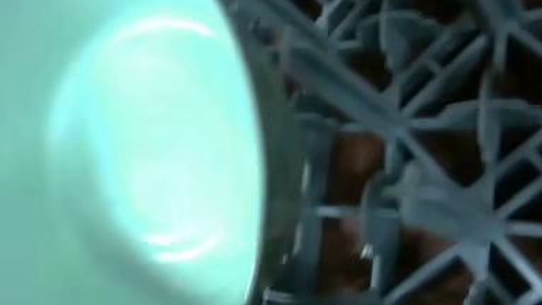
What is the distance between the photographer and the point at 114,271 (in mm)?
142

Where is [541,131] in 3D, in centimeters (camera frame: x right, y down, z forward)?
(8.6, -0.7, 14.8)

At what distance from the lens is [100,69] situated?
0.138m

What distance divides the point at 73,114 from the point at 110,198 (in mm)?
29

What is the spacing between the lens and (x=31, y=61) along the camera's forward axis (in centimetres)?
13.3

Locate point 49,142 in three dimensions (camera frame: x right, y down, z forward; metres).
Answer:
(-0.071, -0.003, 0.143)

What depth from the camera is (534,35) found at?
153mm

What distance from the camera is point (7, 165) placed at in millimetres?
139

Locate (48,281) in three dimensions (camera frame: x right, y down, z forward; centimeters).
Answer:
(-6.9, 4.0, 13.7)

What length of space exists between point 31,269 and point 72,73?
0.062 m

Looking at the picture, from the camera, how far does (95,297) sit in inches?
5.42

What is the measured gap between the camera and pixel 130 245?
0.143 metres

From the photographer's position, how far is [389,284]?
0.166 metres

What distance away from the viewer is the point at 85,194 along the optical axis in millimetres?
145
